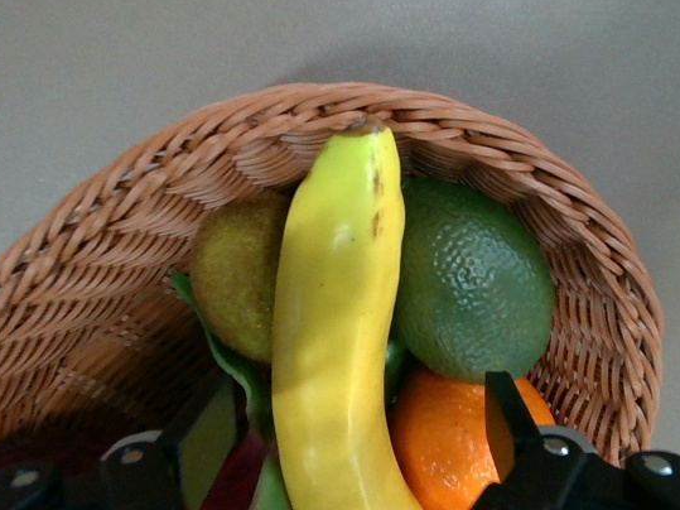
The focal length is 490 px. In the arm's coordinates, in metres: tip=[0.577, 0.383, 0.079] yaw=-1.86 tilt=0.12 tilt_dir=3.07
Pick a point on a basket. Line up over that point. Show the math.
Basket: pixel (95, 349)
Going straight down, the gripper lands at: (359, 386)
Offset right in the picture: about -0.119 m
Offset up in the picture: about -0.013 m (measured parallel to the ground, though from here the point appears above the landing spot)
Picture right, in the arm's axes = (cos(yaw), sin(yaw)) = (cos(-1.86), sin(-1.86)) = (-0.285, -0.958)
Picture up, in the arm's axes = (-sin(yaw), cos(yaw)) = (0.958, -0.285)
Move = offset right * picture right + offset up * picture up = -0.119 * (-0.285, -0.958) + (-0.013) * (0.958, -0.285) = (0.021, 0.118) m
Goal = tip + move = (0.577, 0.383) + (0.021, 0.118) = (0.598, 0.501) m
Length of the move = sqrt(0.021^2 + 0.118^2) = 0.120 m
Lined up before the move (within 0.02 m)? 0.120 >= 0.02, so no
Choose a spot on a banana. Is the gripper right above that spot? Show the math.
Banana: pixel (342, 239)
Going straight down, the gripper lands at: (359, 386)
Offset right in the picture: about -0.003 m
Offset up in the picture: about 0.055 m
Picture right, in the arm's axes = (cos(yaw), sin(yaw)) = (cos(-1.86), sin(-1.86)) = (-0.285, -0.958)
Picture up, in the arm's axes = (-sin(yaw), cos(yaw)) = (0.958, -0.285)
Move = offset right * picture right + offset up * picture up = -0.003 * (-0.285, -0.958) + 0.055 * (0.958, -0.285) = (0.054, -0.013) m
Goal = tip + move = (0.577, 0.383) + (0.054, -0.013) = (0.631, 0.370) m
Length of the move = sqrt(0.054^2 + (-0.013)^2) = 0.056 m
Lined up (within 0.02 m)? 0.056 >= 0.02, so no
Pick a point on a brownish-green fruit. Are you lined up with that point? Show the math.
Brownish-green fruit: pixel (239, 241)
Going straight down, the gripper lands at: (359, 386)
Offset right in the picture: about -0.042 m
Offset up in the picture: about 0.046 m
Picture right, in the arm's axes = (cos(yaw), sin(yaw)) = (cos(-1.86), sin(-1.86)) = (-0.285, -0.958)
Picture up, in the arm's axes = (-sin(yaw), cos(yaw)) = (0.958, -0.285)
Move = offset right * picture right + offset up * picture up = -0.042 * (-0.285, -0.958) + 0.046 * (0.958, -0.285) = (0.056, 0.027) m
Goal = tip + move = (0.577, 0.383) + (0.056, 0.027) = (0.633, 0.410) m
Length of the move = sqrt(0.056^2 + 0.027^2) = 0.062 m
Lined up (within 0.02 m)? 0.062 >= 0.02, so no
